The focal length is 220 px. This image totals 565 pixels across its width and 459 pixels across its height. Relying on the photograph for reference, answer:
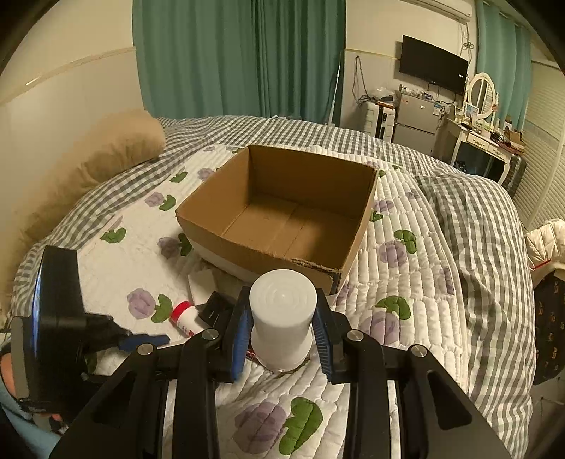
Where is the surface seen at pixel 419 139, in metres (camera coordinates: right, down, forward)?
(1.281, -0.909, 1.584)

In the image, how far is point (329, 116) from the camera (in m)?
2.061

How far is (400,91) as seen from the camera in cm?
146.7

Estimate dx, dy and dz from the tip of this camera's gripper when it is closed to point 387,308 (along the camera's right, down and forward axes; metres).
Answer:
(0.112, 0.040, 0.076)

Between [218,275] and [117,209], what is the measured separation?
8.65 inches

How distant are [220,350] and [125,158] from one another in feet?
1.499

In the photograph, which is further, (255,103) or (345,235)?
(255,103)

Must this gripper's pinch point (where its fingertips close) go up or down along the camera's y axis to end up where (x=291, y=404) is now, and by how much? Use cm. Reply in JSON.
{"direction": "down", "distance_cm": 9.4}

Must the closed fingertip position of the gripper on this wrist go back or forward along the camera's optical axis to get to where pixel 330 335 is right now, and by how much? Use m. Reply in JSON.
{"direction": "back", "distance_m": 0.055}

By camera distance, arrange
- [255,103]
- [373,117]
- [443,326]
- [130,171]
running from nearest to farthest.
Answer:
[443,326] → [130,171] → [373,117] → [255,103]

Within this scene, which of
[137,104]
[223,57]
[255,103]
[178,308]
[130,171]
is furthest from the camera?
[255,103]

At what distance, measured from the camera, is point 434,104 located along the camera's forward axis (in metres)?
1.300

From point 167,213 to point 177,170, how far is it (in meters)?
0.141

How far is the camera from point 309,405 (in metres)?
0.129

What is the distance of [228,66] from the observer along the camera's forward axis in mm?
1413

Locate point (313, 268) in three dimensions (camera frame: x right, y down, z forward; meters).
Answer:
(0.028, 0.028, 0.195)

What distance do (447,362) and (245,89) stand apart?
7.786 feet

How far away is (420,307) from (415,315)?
0.042 feet

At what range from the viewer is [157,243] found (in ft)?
1.035

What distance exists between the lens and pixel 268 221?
383mm

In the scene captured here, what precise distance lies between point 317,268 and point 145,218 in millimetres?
307

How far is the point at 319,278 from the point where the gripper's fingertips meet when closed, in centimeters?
7.9

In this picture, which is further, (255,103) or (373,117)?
(255,103)

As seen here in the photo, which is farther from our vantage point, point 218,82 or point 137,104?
point 218,82

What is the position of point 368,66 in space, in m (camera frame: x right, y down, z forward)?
(0.860, -1.705, 1.554)

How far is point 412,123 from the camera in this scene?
150.3cm

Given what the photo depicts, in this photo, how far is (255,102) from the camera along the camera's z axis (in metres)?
2.093
